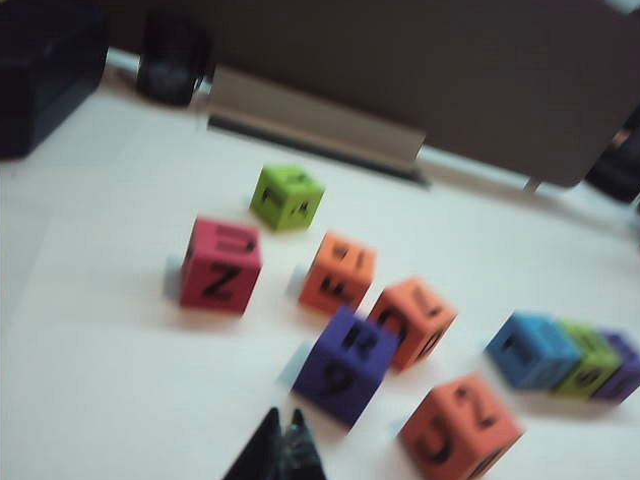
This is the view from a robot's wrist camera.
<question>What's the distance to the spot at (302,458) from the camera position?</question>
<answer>80 millimetres.</answer>
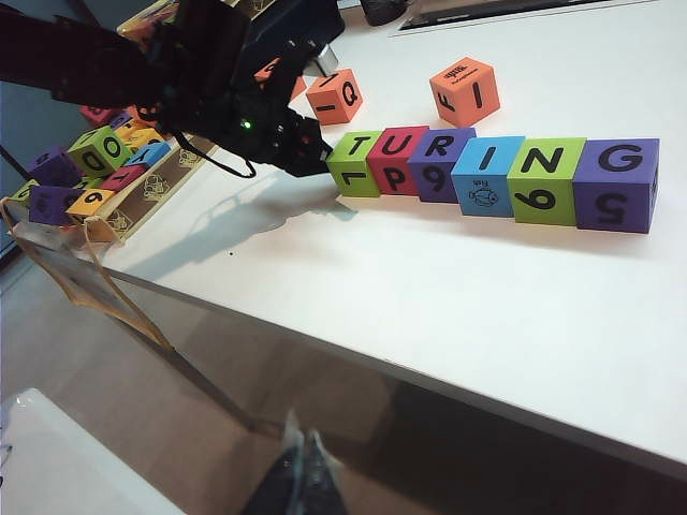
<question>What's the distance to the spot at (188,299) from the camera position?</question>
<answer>553 millimetres.</answer>
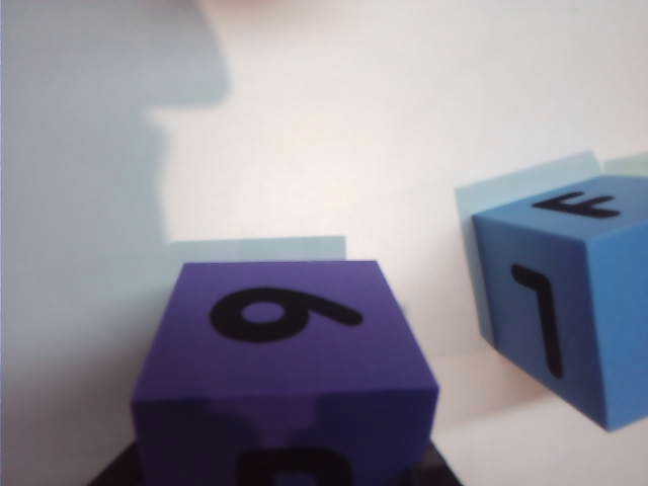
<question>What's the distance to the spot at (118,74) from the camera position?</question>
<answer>121 millimetres.</answer>
